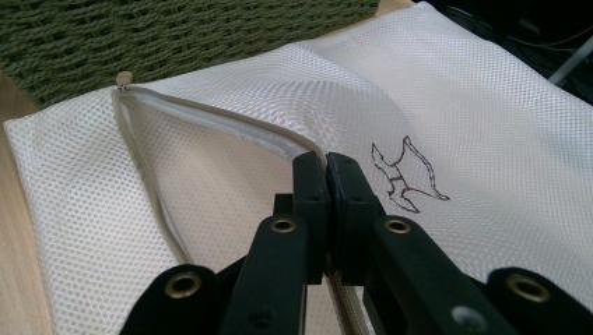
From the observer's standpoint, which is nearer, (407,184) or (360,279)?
(360,279)

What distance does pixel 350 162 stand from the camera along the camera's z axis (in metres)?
0.112

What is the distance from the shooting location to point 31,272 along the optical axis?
193 millimetres

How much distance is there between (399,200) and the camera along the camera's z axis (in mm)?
233

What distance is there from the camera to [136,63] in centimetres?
24.4

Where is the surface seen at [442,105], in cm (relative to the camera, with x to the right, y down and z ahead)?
(14.7, -6.3, 30.1)

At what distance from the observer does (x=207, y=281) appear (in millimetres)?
62

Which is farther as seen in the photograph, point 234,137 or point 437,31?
point 437,31

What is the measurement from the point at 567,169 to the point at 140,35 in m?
0.379

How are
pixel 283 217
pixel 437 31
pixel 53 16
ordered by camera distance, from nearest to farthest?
pixel 283 217 < pixel 53 16 < pixel 437 31

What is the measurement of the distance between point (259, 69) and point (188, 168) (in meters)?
0.116

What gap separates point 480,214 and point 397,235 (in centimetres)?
20.7

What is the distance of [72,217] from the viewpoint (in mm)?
204

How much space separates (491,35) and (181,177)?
182.2cm

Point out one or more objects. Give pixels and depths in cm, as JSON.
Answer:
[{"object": "basket wall", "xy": [140, 35], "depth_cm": 23.0}]

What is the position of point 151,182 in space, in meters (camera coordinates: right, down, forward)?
(-0.106, 0.010, 0.223)

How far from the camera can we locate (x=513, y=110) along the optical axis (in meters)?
0.300

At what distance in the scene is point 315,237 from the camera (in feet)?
0.278
